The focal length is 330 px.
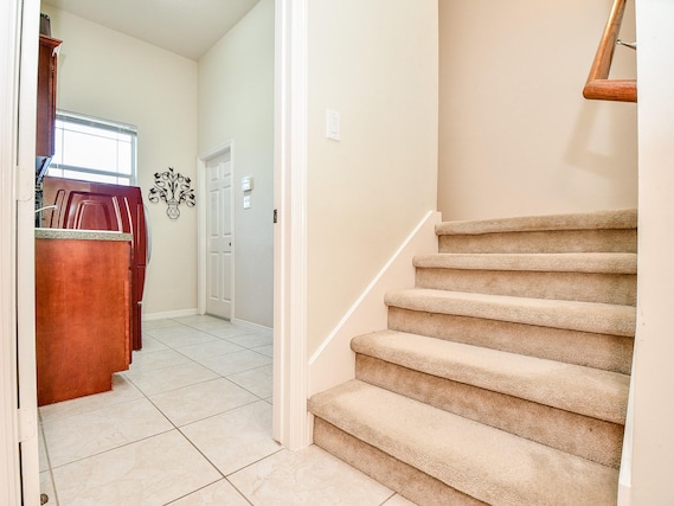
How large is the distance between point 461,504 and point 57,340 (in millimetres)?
1943

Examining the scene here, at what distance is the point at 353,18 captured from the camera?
4.92 ft

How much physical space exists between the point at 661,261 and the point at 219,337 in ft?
10.0

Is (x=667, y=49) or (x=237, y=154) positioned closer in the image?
(x=667, y=49)

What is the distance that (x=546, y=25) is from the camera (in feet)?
7.83

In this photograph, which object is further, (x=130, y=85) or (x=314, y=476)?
(x=130, y=85)

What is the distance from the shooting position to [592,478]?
0.86 metres

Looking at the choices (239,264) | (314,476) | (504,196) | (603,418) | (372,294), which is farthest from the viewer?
(239,264)

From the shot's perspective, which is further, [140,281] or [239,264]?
[239,264]

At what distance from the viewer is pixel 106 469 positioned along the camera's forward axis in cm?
113

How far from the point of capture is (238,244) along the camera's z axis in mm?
3638

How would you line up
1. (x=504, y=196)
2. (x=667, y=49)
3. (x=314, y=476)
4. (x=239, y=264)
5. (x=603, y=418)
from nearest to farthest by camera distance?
(x=667, y=49) < (x=603, y=418) < (x=314, y=476) < (x=504, y=196) < (x=239, y=264)

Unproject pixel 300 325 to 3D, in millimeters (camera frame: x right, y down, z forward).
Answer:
(-148, 286, 1277)

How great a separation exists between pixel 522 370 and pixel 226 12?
4.18 meters

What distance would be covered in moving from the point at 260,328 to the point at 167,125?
9.24ft

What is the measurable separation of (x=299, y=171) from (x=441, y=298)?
2.72 feet

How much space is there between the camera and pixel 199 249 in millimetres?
4193

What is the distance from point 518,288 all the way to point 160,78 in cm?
453

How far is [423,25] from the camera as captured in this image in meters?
1.96

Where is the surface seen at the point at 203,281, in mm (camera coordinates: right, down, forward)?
(-1756, 373, 4161)

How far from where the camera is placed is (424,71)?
1955 mm

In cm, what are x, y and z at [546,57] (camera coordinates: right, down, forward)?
(148, -139, 240)

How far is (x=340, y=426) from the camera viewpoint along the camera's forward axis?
46.7 inches
